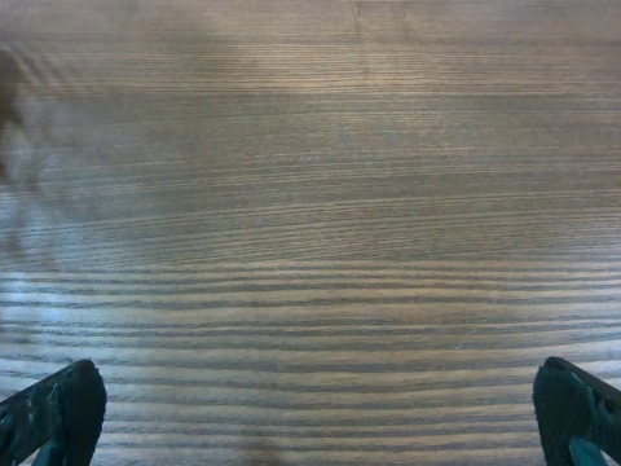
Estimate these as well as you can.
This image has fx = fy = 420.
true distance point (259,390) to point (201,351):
32 mm
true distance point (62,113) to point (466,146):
248 mm
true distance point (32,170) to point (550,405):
264 mm
